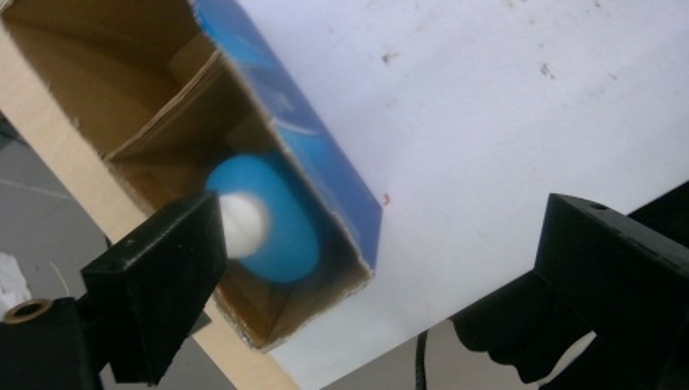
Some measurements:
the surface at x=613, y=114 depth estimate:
32.1 centimeters
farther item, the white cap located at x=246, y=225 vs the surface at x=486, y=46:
The surface at x=486, y=46
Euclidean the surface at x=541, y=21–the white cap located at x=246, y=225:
31.3 centimeters
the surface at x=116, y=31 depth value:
27.3 centimeters
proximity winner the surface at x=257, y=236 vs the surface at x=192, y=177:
The surface at x=257, y=236
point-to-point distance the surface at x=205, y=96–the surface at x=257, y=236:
10.4 centimeters
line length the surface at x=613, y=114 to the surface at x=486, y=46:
13.2 centimeters
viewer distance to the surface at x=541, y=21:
31.2 centimeters
